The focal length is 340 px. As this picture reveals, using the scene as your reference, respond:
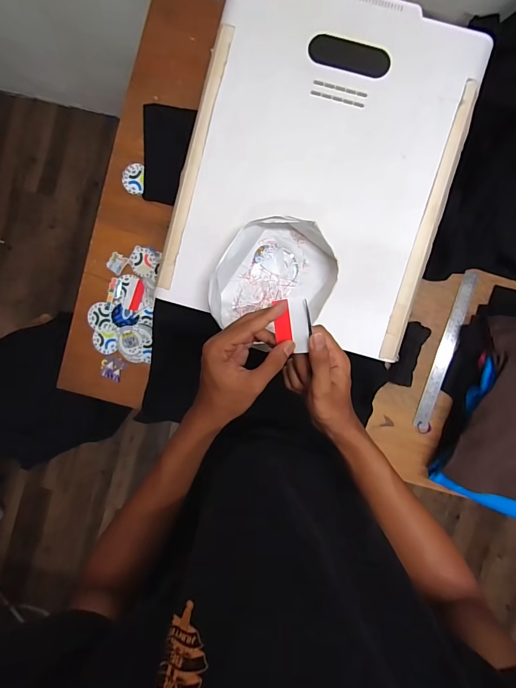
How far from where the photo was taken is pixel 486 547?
4.911 feet

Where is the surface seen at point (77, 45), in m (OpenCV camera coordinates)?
(-0.769, -1.271, 1.457)

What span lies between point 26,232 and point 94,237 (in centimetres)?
103.9

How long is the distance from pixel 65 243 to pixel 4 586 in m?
1.516

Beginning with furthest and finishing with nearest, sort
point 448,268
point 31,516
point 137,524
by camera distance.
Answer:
point 31,516, point 448,268, point 137,524

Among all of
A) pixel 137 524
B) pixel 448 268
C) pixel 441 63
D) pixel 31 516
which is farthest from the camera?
pixel 31 516

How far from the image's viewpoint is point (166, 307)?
67.8 centimetres

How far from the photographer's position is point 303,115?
1.710 feet

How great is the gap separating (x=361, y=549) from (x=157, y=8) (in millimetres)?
991

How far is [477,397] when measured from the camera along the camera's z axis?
0.633 meters

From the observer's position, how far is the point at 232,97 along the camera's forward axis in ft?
1.706

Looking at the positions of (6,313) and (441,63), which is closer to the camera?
(441,63)

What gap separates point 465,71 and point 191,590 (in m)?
0.784

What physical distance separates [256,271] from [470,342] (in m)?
0.466

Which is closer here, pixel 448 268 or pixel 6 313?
pixel 448 268

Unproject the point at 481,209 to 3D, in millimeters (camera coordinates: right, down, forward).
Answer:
(396, -238, 605)

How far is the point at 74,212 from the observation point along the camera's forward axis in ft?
5.079

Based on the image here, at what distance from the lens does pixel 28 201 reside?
4.844 feet

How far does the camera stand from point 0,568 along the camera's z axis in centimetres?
148.5

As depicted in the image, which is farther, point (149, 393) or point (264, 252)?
point (149, 393)

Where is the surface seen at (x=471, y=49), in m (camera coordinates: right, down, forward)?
(0.315, -0.435, 0.505)

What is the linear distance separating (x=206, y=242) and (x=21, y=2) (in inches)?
65.11

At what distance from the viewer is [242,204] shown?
54.3 cm
